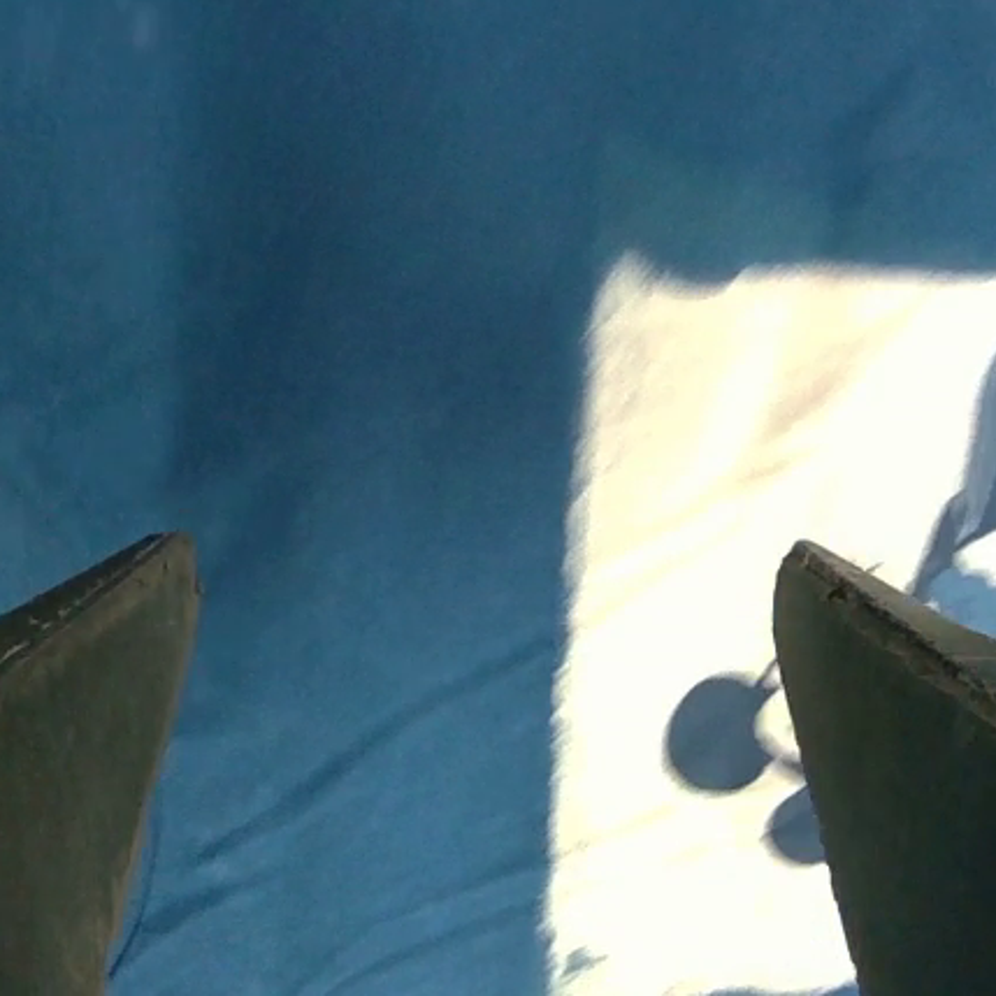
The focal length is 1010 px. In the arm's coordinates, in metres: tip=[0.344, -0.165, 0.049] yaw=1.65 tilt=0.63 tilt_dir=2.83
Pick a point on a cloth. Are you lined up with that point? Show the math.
Cloth: pixel (172, 231)
Spot straight below the gripper: (420, 488)
Offset right in the image ≈ -0.039 m
Offset up in the image ≈ 0.047 m
Image right, in the arm's axes = (cos(yaw), sin(yaw)) = (cos(1.65), sin(1.65)) = (-0.079, 0.997)
Image up, in the arm's axes = (-sin(yaw), cos(yaw)) = (-0.997, -0.079)
Move = offset right · image right + offset up · image up = -0.039 · (-0.079, 0.997) + 0.047 · (-0.997, -0.079) = (-0.044, -0.043) m
New position = tip + move = (0.344, -0.165) + (-0.044, -0.043) = (0.300, -0.208) m
Length of the move = √((-0.044)² + (-0.043)²) = 0.062 m
Lined up (within 0.02 m)? 0.062 ≥ 0.02, so no
